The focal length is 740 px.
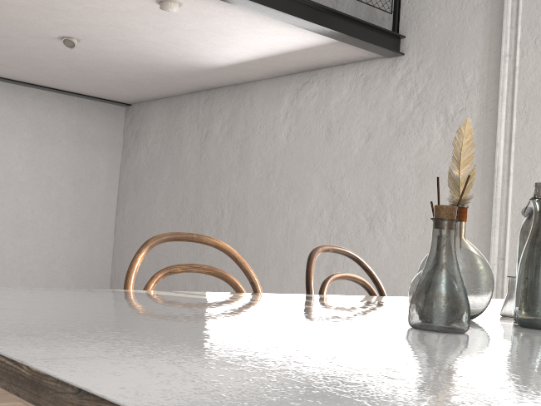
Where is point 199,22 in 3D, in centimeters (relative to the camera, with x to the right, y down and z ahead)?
(-51, -129, 525)

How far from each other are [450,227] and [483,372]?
0.47 metres

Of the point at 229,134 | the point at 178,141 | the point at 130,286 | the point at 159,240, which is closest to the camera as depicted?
the point at 130,286

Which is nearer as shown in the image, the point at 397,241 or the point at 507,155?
the point at 507,155

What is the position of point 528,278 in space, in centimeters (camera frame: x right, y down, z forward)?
(50, 15, 146)

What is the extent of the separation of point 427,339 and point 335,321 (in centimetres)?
20

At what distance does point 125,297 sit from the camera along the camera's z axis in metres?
1.41

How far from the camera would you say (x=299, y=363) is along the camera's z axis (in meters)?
0.77

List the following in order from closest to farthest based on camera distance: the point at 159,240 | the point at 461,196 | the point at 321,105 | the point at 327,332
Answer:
the point at 327,332, the point at 461,196, the point at 159,240, the point at 321,105

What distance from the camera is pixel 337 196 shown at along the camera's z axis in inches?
240

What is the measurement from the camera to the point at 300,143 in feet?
21.3

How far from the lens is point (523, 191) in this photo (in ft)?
16.1

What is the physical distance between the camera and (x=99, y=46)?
610 centimetres

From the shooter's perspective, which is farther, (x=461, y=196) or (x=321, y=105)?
(x=321, y=105)

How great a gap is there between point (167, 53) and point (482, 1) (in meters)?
2.54

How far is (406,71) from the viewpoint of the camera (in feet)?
18.7

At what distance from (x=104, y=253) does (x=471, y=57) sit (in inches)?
198

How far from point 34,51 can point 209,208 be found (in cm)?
224

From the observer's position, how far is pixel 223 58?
624 cm

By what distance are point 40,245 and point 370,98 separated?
4198 millimetres

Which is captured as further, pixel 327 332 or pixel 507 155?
pixel 507 155

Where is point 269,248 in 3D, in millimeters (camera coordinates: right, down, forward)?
(-10, 409, 6663)

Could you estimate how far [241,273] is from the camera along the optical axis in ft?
22.7
